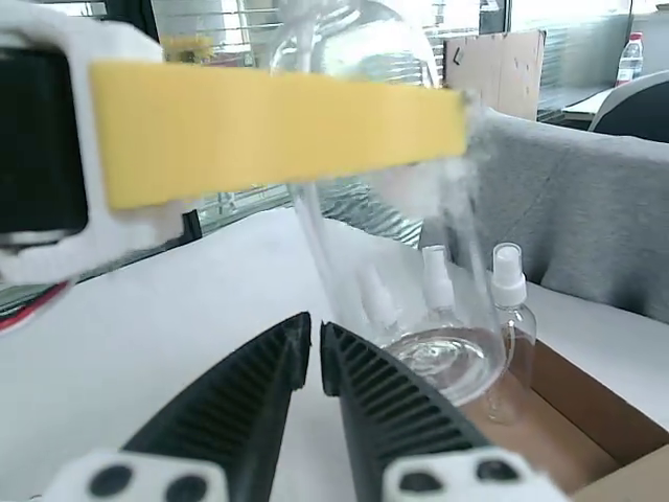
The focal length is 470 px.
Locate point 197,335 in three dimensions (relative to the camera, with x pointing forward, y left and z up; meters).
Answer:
(0.518, 0.160, -0.092)

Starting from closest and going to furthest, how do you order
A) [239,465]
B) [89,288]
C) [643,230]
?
[239,465] → [643,230] → [89,288]

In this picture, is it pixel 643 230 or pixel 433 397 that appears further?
pixel 643 230

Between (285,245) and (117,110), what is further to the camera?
(285,245)

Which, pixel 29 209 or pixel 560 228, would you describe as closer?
pixel 29 209

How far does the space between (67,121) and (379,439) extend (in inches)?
3.14

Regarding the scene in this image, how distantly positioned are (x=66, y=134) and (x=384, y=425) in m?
0.08

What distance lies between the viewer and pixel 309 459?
0.36 metres

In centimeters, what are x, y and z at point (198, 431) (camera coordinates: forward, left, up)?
(8.7, 2.7, -3.3)

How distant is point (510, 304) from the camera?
1.226 ft

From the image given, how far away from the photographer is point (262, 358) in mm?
110

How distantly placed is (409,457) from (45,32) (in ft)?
0.32

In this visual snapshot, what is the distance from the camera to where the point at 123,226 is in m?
0.09

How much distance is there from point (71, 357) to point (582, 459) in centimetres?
49.0

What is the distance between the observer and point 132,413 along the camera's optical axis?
16.58 inches

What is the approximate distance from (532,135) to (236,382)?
48.1 centimetres

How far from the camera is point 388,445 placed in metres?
0.09

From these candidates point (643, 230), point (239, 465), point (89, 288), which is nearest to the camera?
point (239, 465)

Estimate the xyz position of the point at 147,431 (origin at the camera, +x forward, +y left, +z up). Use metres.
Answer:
(0.085, 0.035, -0.032)

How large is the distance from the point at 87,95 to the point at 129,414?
40.7 cm

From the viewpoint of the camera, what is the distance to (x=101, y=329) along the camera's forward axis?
0.54 meters

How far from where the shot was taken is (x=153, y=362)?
0.48 m

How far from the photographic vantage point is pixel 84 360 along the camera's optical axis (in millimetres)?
496
